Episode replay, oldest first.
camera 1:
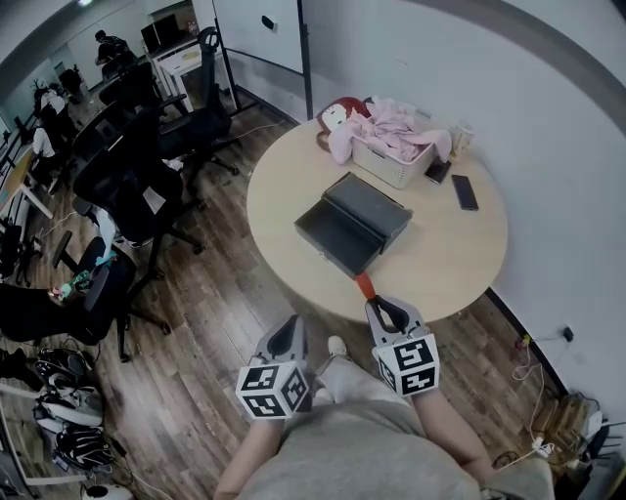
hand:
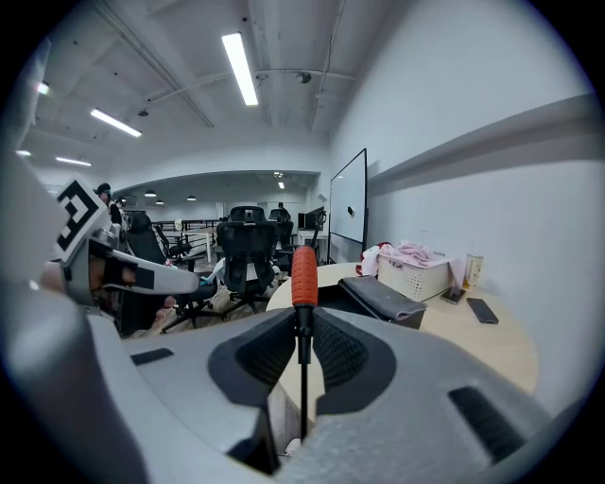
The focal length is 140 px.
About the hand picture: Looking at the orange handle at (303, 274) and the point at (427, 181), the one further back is the point at (427, 181).
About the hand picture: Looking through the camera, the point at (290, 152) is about 2899 millimeters away.
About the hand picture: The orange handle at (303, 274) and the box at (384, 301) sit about 303 millimeters from each other.
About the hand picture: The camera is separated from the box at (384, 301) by 309 millimeters.
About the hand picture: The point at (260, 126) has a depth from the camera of 2741 millimeters.
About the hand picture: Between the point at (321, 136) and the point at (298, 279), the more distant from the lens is the point at (321, 136).
